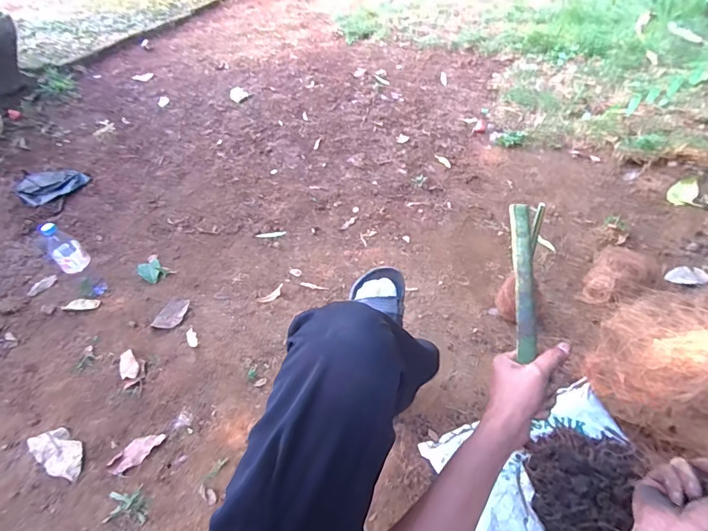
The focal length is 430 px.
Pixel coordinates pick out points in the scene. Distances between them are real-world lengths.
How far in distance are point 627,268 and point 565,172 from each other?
58.2cm

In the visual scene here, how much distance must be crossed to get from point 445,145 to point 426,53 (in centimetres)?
89.0

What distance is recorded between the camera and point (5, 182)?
1.43 m

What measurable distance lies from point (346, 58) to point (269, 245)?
1.47 metres

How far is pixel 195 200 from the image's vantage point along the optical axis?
1371 mm

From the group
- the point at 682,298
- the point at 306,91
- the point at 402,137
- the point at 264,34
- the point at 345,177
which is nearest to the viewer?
the point at 682,298

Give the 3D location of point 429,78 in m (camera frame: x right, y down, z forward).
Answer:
(0.347, -0.882, 2.047)

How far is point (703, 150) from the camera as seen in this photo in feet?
4.67

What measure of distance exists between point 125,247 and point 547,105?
1.65 meters

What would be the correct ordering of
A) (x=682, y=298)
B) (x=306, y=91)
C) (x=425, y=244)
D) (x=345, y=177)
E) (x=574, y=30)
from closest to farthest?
(x=682, y=298) < (x=425, y=244) < (x=345, y=177) < (x=306, y=91) < (x=574, y=30)

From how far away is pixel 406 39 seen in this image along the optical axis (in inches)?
92.43

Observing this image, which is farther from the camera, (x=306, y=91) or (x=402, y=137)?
(x=306, y=91)

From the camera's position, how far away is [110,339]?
979 mm

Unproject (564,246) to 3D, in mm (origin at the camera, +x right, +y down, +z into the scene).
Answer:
(552, -50, 1179)

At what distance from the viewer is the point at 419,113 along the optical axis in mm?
1793

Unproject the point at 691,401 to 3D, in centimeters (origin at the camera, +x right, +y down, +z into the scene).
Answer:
(49.5, 20.1, 67.3)

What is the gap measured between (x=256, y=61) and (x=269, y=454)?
7.595ft

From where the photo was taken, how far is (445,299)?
1.06 m

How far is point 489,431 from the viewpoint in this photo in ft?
1.50

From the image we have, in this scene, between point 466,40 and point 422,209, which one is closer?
point 422,209

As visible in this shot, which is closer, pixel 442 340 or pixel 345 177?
pixel 442 340

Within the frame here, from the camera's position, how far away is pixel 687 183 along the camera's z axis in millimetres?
1339

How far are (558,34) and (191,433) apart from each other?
2.42 metres
